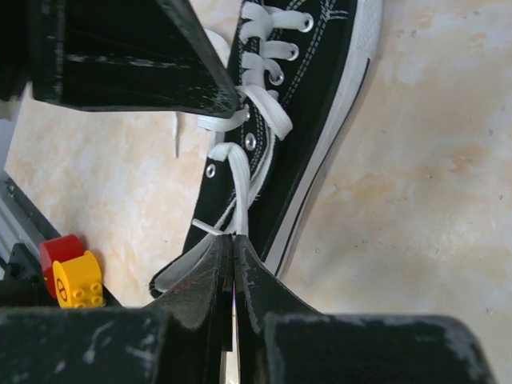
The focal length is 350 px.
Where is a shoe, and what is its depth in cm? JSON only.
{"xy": [305, 44], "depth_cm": 19.1}
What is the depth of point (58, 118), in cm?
44.5
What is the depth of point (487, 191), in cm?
15.6
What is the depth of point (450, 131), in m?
0.17
